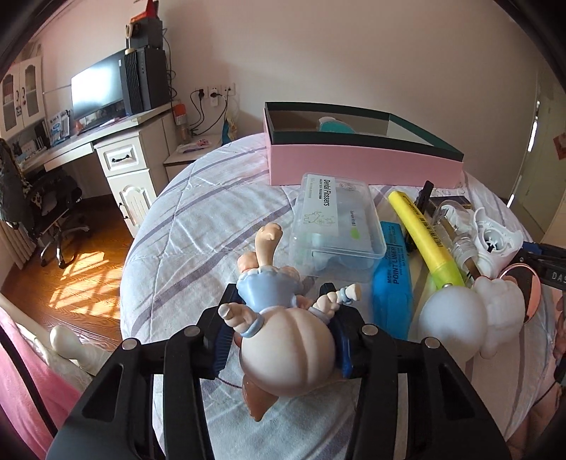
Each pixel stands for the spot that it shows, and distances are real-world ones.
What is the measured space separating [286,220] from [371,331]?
0.12 meters

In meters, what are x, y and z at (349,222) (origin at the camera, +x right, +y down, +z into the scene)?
(0.044, -0.006, 0.131)

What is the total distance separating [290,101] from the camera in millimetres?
1194

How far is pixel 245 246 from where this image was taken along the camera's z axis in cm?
15.6

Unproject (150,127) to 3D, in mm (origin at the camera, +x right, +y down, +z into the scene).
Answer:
(-618, -512, 835)

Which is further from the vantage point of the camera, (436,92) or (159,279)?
(436,92)

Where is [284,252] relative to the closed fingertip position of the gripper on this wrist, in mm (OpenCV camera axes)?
(4, -21, 22)

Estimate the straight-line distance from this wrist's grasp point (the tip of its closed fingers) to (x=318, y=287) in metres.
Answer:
0.03

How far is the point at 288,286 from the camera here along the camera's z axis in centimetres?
10.0

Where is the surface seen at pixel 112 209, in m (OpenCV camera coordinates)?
(-1.383, -0.195, 1.423)

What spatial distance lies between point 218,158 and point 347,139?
17.4 centimetres

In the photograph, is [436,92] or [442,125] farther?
[442,125]

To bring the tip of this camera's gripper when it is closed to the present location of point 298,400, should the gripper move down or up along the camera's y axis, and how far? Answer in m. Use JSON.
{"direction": "down", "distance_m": 0.042}

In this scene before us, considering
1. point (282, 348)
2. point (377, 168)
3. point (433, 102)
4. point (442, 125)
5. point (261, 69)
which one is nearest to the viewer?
point (282, 348)

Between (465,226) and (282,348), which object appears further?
(465,226)

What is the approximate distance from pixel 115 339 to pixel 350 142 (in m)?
1.11

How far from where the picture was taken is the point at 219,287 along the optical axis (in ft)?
0.42

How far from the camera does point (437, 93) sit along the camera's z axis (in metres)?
1.08

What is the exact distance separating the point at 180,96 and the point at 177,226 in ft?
4.52

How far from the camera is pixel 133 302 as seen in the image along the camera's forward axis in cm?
11.8

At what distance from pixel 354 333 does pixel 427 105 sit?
6.089ft

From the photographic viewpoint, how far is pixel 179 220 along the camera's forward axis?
0.18 meters

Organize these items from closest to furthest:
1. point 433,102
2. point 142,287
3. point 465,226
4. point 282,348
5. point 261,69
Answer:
point 282,348, point 142,287, point 465,226, point 261,69, point 433,102

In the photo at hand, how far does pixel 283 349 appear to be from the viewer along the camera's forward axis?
6.8 centimetres

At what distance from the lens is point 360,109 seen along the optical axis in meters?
0.38

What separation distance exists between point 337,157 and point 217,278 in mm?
169

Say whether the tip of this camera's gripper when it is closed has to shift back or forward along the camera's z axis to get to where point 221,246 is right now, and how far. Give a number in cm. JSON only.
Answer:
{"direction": "forward", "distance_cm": 2.4}
